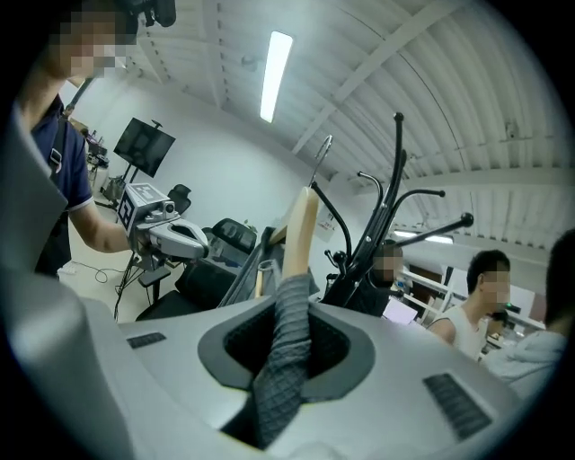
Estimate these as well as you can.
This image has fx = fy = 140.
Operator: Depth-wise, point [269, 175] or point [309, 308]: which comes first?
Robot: point [309, 308]
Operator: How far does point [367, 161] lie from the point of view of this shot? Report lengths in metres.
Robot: 1.73 m
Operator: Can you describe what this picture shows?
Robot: A fisheye view from a gripper shows a wooden hanger in front of a black coat stand, with several people, office chairs and a screen in a white room.
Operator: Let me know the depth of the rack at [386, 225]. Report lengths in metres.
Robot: 0.28 m
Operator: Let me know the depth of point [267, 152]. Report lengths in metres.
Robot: 2.25 m
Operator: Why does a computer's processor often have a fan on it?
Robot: The fan carries away heat so the processor doesn't overheat.
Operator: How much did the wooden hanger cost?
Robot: I can't tell its price from the photo.
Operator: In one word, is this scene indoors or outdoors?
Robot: Indoors
